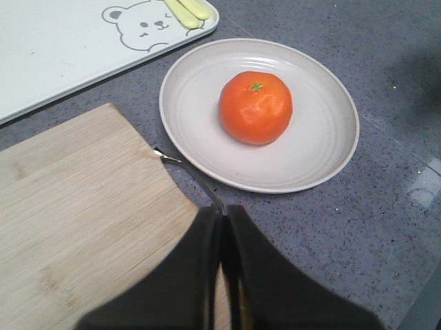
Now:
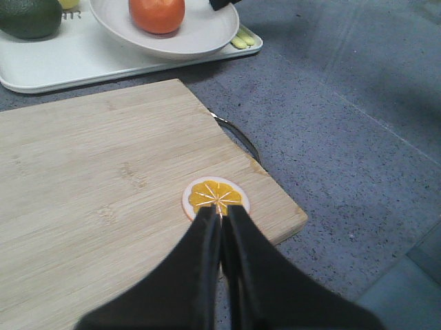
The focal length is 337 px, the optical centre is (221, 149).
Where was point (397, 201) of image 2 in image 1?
[392, 241]
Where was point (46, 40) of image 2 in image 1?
out of view
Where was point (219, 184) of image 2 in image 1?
hidden
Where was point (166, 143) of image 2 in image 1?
[99, 221]
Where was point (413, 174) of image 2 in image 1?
[410, 195]
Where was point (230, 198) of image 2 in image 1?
hidden
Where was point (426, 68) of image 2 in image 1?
[419, 18]
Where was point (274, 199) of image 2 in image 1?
hidden
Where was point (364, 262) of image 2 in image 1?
out of view
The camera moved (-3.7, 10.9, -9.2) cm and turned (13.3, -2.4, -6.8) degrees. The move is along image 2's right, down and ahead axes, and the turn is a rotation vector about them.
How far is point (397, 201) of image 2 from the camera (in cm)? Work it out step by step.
In image 1: (392, 241)
Lens distortion: small
With the camera's turn undone = (392, 241) rotated by (-13.3, 2.4, 6.8) degrees = (411, 360)
Disparity in y = 360 − 201 = 159 px
Pixels from centre = 360 − 149 = 211 px
Depth = (focal length × move down − pixels from centre × move ahead) ÷ disparity = (337 × 10.9 − 211 × (-9.2)) ÷ 159 = (3673.3 − (-1941.2)) ÷ 159 = 5614.5 ÷ 159 = 35.3 cm
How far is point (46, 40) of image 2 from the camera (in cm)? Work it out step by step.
In image 1: out of view, so can't triangulate
Depth ≈ 46.3 cm
